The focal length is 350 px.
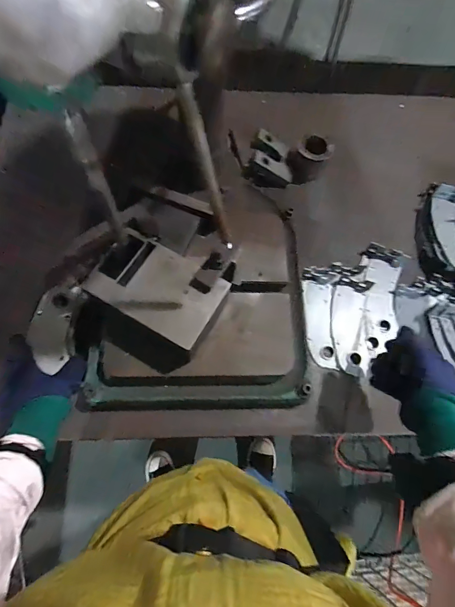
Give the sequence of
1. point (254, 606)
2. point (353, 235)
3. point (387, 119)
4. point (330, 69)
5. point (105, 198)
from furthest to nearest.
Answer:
point (330, 69)
point (387, 119)
point (353, 235)
point (105, 198)
point (254, 606)

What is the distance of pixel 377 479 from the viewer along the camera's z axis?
1181mm

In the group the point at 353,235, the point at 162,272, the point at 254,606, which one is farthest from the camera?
the point at 353,235

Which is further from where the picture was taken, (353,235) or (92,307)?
(353,235)

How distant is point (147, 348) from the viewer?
22.20 inches

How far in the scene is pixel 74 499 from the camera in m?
1.118

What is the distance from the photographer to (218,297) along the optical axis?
50.1cm

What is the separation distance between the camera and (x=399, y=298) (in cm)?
66.5

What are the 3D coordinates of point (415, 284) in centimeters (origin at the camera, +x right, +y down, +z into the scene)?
(36.3, -3.7, 67.3)

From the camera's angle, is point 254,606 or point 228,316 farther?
point 228,316

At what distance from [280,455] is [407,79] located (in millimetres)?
1427

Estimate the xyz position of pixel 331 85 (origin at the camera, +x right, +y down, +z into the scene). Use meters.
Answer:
(0.345, -0.724, 1.160)

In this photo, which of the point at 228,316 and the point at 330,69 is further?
the point at 330,69

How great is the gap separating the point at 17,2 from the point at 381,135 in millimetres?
958

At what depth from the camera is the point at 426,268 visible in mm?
713

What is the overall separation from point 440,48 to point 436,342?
1.146 m

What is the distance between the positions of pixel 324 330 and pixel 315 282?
0.098 metres

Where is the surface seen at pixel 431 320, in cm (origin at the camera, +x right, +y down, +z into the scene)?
(36.7, 3.0, 62.9)

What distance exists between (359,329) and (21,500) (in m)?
0.555

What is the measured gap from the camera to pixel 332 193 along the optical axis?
0.835 meters

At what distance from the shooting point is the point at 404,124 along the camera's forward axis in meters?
0.847

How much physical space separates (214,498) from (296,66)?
1249 millimetres

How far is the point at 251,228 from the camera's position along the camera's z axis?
0.668 meters
